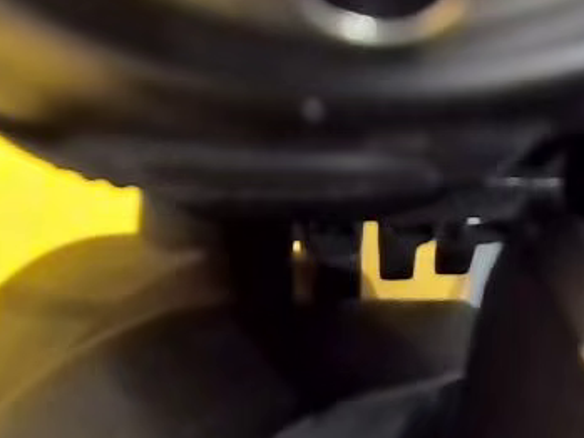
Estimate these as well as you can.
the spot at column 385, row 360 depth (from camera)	76 millimetres
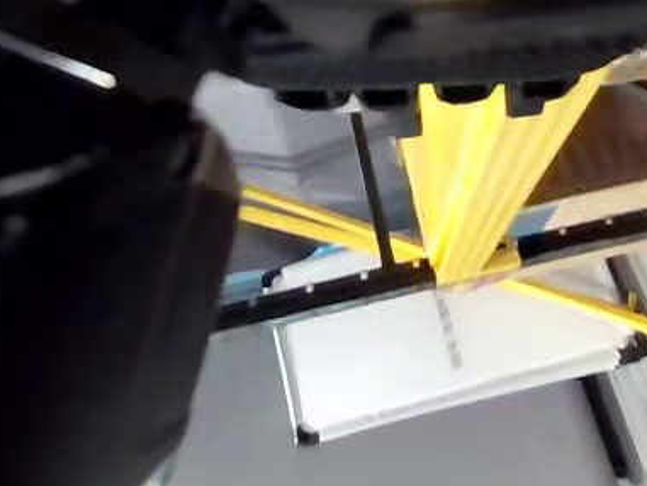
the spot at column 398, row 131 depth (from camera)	127 millimetres
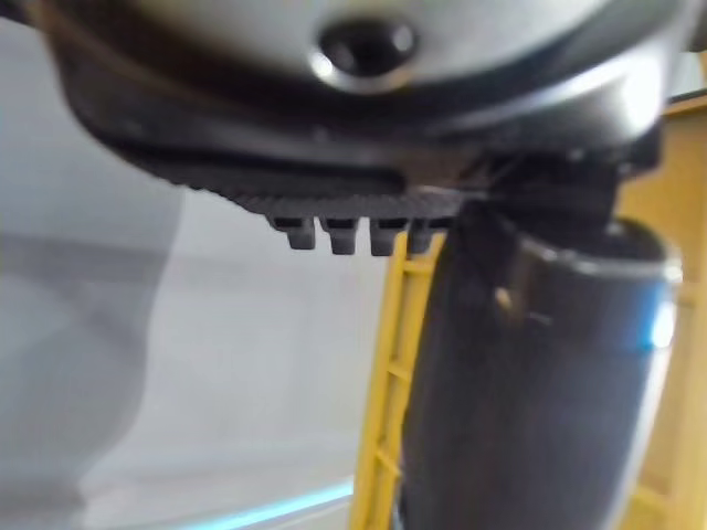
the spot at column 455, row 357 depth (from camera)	54 millimetres
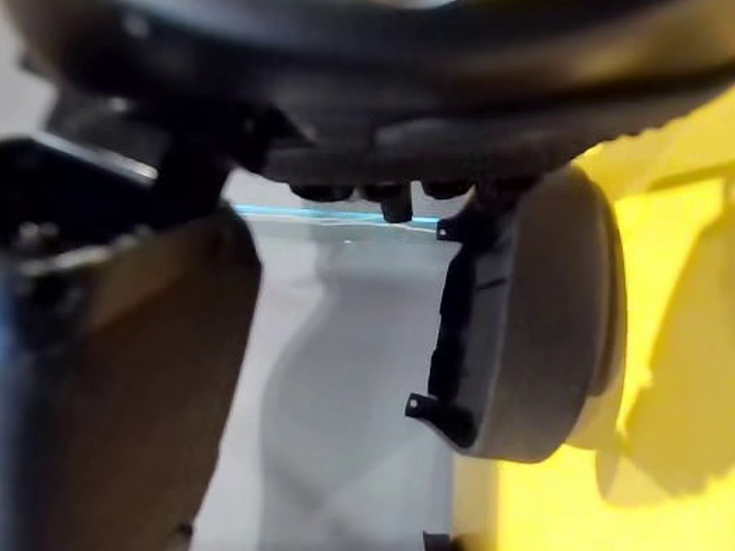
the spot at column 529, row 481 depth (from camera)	240 millimetres
